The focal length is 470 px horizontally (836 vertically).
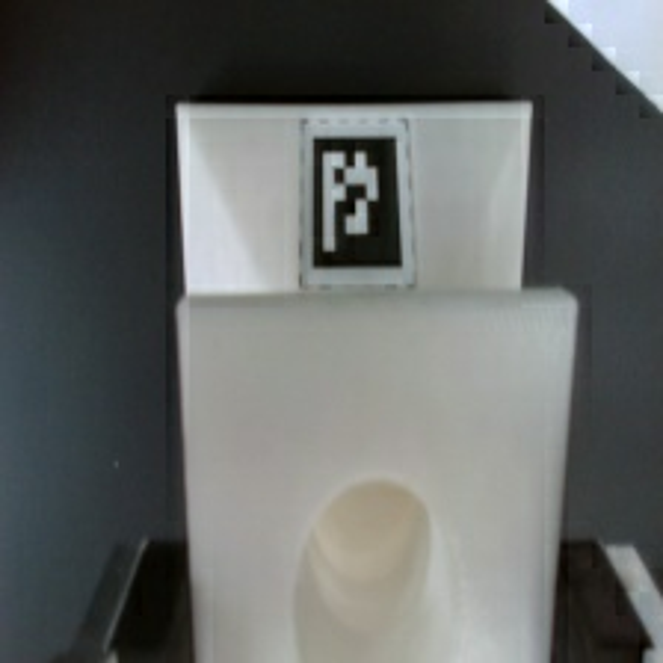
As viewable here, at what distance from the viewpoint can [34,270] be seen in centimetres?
12.7

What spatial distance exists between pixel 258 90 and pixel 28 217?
0.065 meters

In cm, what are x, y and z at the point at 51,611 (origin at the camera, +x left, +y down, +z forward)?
(8.6, 4.9, 14.2)

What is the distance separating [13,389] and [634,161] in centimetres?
17.5

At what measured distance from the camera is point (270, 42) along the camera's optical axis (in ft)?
0.395

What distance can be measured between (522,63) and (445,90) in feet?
0.067

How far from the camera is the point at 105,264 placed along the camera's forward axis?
128 mm

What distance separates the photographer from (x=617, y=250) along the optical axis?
131 millimetres

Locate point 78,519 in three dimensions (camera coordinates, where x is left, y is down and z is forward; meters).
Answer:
(0.076, 0.032, 0.138)

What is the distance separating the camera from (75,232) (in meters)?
0.126

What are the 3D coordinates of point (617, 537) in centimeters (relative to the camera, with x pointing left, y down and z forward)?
(-8.6, 3.6, 14.4)

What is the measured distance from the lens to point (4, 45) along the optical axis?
0.119m

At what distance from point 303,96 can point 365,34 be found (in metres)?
0.018

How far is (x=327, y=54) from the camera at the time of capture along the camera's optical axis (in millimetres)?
121

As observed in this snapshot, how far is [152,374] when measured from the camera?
13.2cm

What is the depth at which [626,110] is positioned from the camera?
0.411 feet

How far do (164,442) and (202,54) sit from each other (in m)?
0.062
